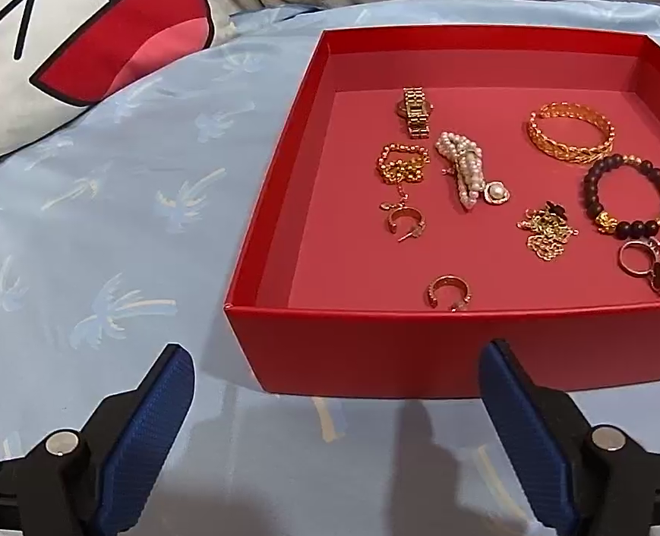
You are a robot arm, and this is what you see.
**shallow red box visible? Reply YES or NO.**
YES

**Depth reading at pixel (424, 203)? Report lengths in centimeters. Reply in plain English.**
About 22.5cm.

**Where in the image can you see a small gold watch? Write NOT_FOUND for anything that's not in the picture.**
(415, 109)

